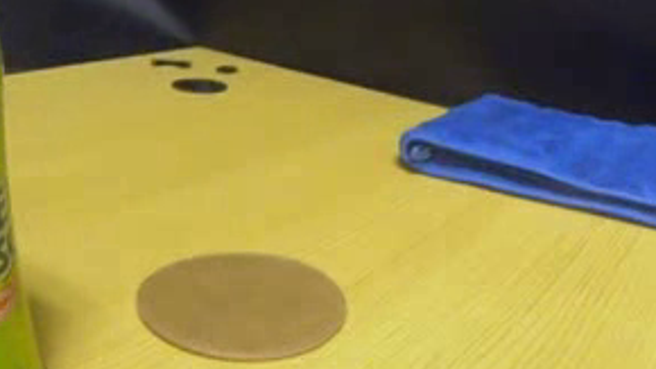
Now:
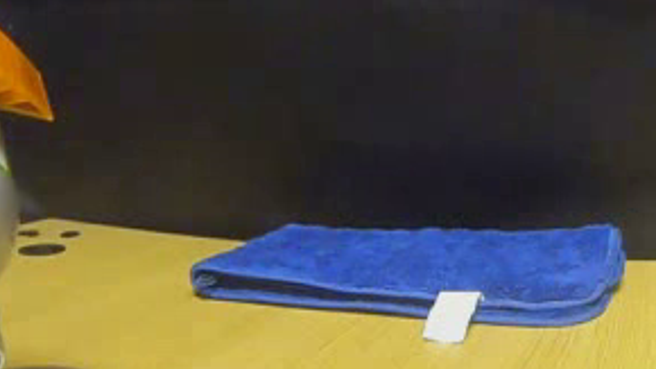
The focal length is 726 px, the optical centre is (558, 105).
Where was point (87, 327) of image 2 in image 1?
[287, 193]
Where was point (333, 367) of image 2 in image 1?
[592, 277]
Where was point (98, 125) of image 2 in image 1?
out of view
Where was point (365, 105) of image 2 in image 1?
out of view
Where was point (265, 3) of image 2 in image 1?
out of view
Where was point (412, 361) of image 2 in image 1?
out of view
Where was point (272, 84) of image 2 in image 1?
out of view
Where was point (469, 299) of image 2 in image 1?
out of view
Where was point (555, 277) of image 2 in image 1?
out of view
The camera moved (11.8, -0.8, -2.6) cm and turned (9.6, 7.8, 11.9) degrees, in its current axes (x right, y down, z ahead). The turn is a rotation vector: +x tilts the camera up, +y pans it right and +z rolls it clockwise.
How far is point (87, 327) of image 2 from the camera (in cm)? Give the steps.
Same point in image 1: (287, 193)
Lens distortion: too large to triangulate
Estimated depth ≈ 39.0 cm
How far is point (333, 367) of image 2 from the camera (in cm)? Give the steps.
Same point in image 1: (592, 277)
Lens distortion: too large to triangulate
Estimated depth ≈ 35.8 cm
